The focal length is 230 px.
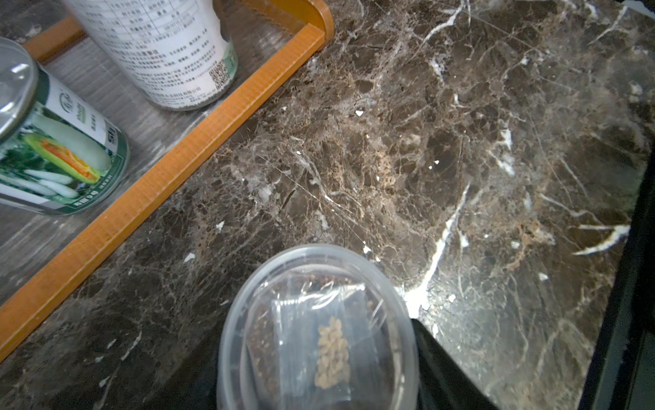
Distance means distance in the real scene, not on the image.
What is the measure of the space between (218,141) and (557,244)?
0.883ft

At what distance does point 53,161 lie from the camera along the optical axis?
0.124 metres

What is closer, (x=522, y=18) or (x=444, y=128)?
(x=444, y=128)

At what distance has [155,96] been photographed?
0.554ft

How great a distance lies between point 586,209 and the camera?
0.186 metres

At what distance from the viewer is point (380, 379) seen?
0.243 ft

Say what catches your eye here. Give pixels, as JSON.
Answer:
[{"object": "held cup", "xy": [319, 329]}]

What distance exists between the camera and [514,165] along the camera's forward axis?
197mm

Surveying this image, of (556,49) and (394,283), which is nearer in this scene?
(394,283)

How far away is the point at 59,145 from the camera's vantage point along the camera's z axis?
4.93 inches

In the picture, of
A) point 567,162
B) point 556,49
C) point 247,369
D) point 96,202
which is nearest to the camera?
point 247,369

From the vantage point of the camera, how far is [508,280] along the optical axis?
0.548ft

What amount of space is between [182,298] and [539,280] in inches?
10.02

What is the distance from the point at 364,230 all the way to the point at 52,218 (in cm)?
23.2

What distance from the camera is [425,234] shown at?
17.6 cm

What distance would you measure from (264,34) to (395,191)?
198 millimetres

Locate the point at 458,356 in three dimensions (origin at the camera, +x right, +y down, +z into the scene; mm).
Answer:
(90, 97, 151)

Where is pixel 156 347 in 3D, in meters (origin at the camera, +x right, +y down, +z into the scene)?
(-0.106, 0.089, 0.147)
